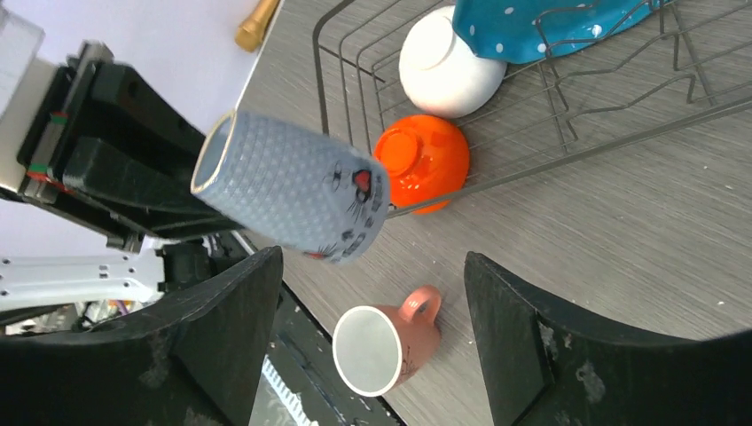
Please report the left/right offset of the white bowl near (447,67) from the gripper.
right by 0.069 metres
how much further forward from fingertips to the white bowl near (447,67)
0.262 metres
